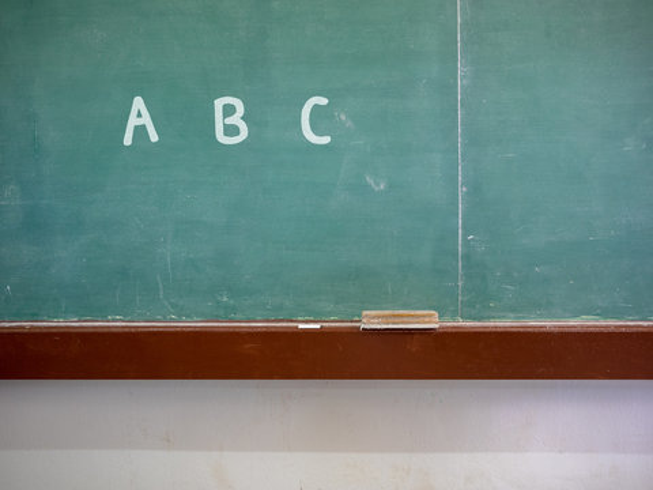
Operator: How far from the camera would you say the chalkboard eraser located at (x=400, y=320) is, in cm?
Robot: 105.6 cm
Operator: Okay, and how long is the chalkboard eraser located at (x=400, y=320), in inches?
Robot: 5.3 in
